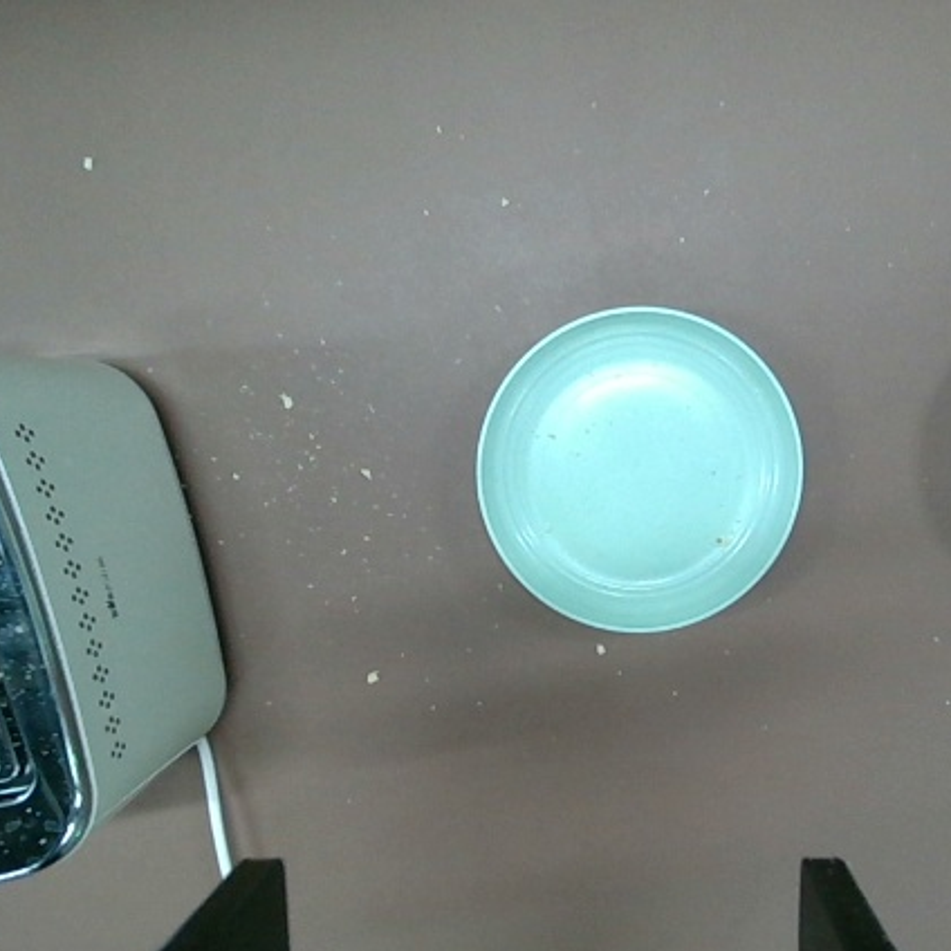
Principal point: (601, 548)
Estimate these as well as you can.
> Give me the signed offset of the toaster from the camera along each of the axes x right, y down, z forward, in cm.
(-24.6, 4.3, 38.3)
